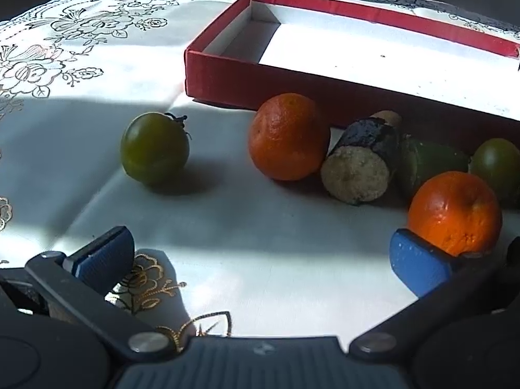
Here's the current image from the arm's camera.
If the arm must stay on the far side of the dark cut cylinder seen at column 361, row 163 from the green tomato seen at column 153, row 144, which side of the dark cut cylinder seen at column 361, row 163 should it be on, right or left? right
If you extend the line from the green tomato seen at column 153, row 144 through the orange seen at column 289, row 135 beyond the orange seen at column 289, row 135, does it keep heading right or left horizontally? right
